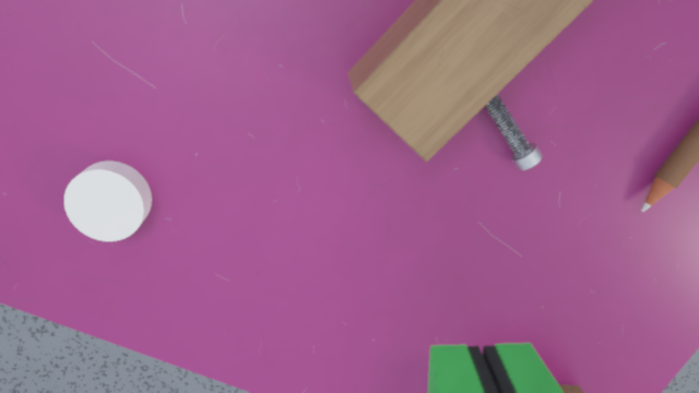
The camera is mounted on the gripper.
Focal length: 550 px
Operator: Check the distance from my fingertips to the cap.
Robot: About 19cm.
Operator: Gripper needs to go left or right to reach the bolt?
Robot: Right, judging by the image.
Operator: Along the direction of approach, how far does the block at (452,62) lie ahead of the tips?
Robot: Looks like 11cm.
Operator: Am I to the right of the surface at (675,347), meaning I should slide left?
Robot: no
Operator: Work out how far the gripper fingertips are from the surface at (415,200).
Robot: About 16cm.
